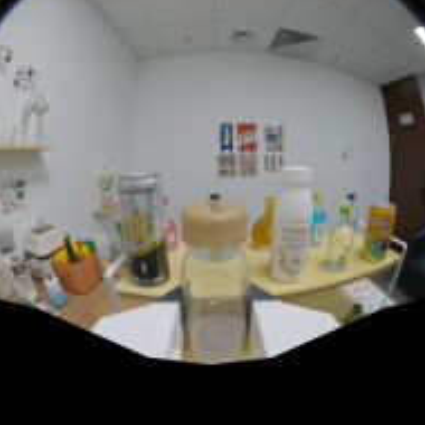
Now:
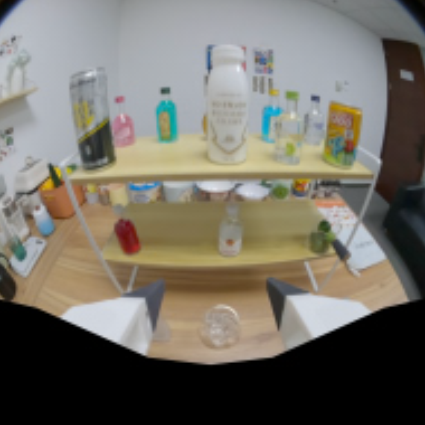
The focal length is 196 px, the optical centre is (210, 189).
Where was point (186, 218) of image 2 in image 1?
hidden
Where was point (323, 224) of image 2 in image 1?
[355, 308]
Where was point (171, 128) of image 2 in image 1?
hidden
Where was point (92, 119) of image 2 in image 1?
[150, 236]
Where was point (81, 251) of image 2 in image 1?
hidden
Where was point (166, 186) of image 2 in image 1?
hidden
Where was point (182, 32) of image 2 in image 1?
[196, 108]
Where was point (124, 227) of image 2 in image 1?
hidden
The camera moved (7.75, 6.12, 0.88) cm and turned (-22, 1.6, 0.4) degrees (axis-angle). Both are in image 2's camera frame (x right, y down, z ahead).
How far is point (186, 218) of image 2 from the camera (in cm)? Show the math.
Match in image 1: hidden, so can't triangulate
Estimated depth ~ 42.8 cm
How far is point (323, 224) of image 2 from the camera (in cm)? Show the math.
Match in image 1: (355, 308)
Lens distortion: too large to triangulate
Estimated depth ~ 32.5 cm
